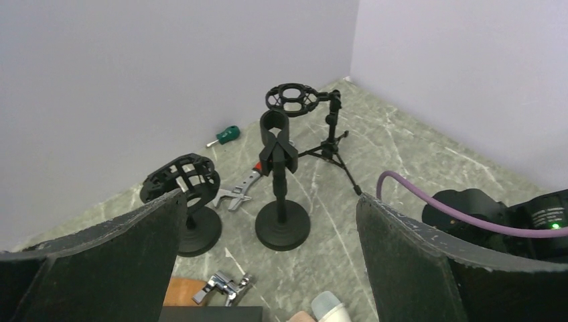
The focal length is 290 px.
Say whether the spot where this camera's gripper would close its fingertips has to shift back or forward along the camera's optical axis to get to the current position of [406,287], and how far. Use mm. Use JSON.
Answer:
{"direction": "back", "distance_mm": 59}

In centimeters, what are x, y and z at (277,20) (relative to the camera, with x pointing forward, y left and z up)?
(66.6, 1.3, 32.9)

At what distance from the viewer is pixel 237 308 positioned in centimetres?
43.3

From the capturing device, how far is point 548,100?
57.0 cm

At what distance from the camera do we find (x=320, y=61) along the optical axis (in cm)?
83.6

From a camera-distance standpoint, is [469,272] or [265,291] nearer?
[469,272]

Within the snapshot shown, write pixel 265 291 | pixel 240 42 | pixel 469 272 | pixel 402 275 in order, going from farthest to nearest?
pixel 240 42 > pixel 265 291 > pixel 402 275 > pixel 469 272

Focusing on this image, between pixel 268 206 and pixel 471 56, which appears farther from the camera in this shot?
pixel 471 56

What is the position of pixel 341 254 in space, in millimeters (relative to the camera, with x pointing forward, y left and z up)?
(533, -107, -169)

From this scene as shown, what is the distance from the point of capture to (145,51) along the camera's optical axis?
0.525 metres

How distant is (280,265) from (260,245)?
5.4 centimetres

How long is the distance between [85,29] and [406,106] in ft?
2.546

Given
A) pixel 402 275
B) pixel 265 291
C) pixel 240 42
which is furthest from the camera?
pixel 240 42

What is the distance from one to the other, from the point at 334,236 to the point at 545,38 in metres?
0.536

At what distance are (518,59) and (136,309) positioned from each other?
75.4 centimetres

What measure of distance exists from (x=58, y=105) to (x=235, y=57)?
35.0 cm

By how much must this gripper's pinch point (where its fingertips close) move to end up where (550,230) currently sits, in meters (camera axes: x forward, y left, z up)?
(0.129, -0.265, -0.048)

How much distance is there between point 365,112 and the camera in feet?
2.674

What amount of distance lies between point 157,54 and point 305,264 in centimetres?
47.7

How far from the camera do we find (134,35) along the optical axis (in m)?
0.499

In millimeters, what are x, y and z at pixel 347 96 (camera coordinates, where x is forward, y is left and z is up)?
(868, -192, 197)

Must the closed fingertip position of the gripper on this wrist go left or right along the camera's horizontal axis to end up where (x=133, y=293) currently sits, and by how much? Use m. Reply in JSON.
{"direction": "left", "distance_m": 0.043}

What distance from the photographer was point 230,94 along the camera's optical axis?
70.0cm

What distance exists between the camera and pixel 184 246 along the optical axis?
538 mm

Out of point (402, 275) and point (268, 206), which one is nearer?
point (402, 275)

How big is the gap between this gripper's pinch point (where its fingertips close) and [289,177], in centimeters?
51.3

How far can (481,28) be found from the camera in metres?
0.597
